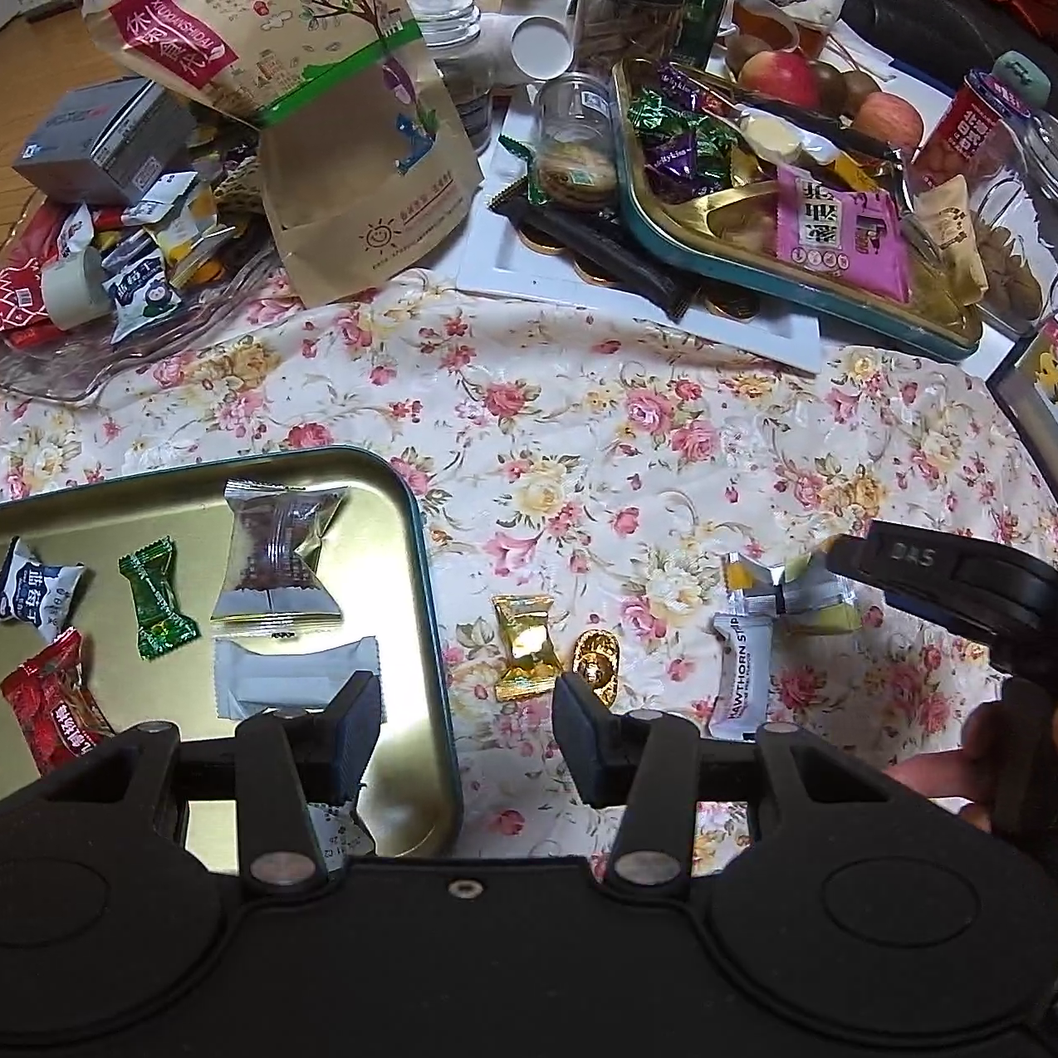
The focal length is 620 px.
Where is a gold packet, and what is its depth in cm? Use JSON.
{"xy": [526, 649], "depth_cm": 28.3}
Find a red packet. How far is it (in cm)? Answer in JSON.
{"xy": [54, 707], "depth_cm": 24.3}
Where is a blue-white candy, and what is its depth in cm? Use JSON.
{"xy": [34, 592], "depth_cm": 27.1}
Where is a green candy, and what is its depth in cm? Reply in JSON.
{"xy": [155, 610], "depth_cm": 28.1}
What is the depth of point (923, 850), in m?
0.052
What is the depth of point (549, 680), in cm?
28.5
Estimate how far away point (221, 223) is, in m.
0.332
